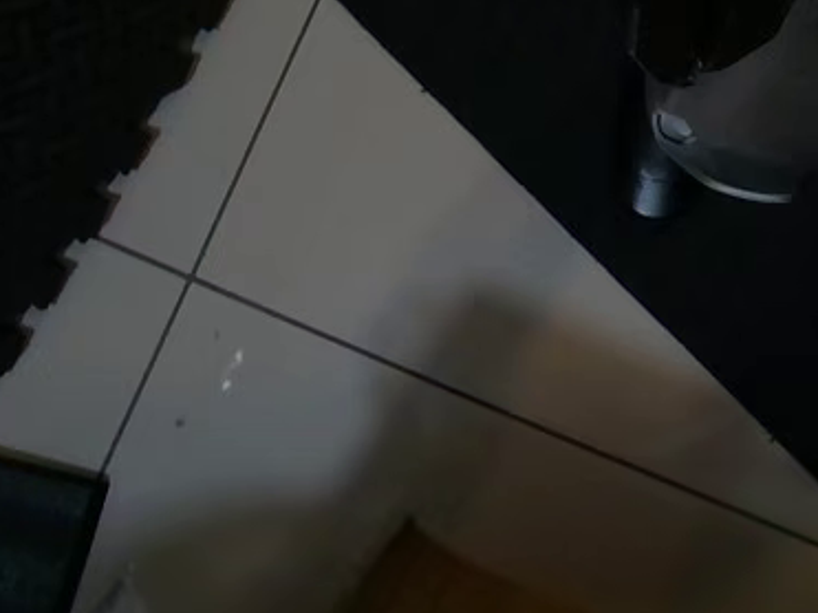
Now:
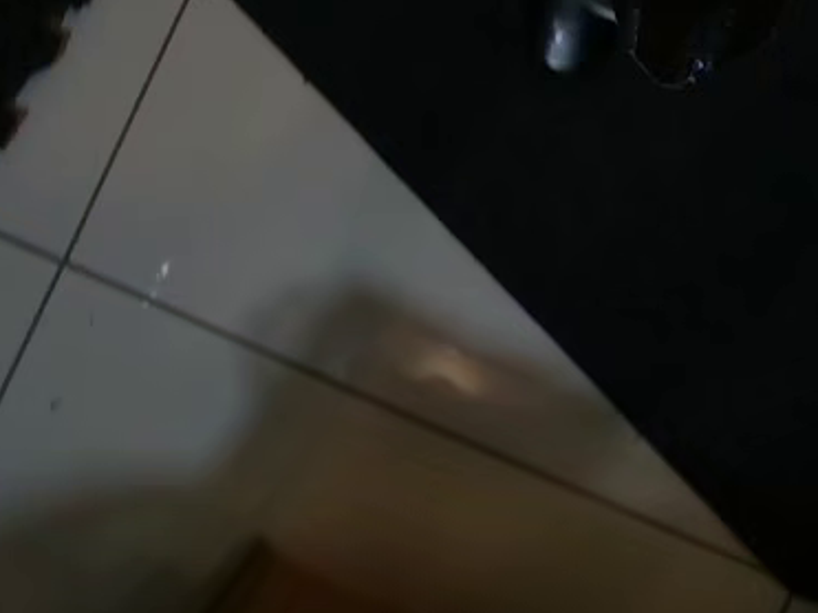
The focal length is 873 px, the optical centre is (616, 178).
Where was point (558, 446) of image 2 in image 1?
[688, 450]
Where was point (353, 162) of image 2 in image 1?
[471, 165]
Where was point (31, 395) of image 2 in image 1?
[159, 414]
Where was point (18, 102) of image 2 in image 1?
[152, 122]
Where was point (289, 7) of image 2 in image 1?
[406, 19]
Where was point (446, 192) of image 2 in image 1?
[563, 192]
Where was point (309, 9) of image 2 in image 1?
[425, 20]
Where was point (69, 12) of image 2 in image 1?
[200, 34]
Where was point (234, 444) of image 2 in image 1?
[358, 459]
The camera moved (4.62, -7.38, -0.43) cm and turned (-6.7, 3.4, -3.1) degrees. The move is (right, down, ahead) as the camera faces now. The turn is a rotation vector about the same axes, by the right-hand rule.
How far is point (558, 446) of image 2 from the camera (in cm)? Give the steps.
Same point in image 1: (688, 450)
Lens distortion: small
Without the rotation = (688, 450) rotated by (6.7, -3.4, 3.1) degrees = (623, 343)
Shift in y = 343 - 446 = -103 px
Pixels from centre = 343 - 178 = 165 px
Depth = (focal length * move down - pixels from centre * move ahead) / shift = (873 * (-7.38) - 165 * (-0.43)) / (-103) = (-6442.74 - (-70.95)) / (-103) = -6371.79 / (-103) = 61.9 cm
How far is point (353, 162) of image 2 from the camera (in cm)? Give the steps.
Same point in image 1: (471, 165)
Lens distortion: small
Without the rotation = (471, 165) rotated by (6.7, -3.4, 3.1) degrees = (419, 52)
Shift in y = 52 - 162 = -110 px
Pixels from centre = 52 - 178 = -126 px
Depth = (focal length * move down - pixels from centre * move ahead) / shift = (873 * (-7.38) - (-126) * (-0.43)) / (-110) = (-6442.74 - 54.18) / (-110) = -6496.92 / (-110) = 59.1 cm
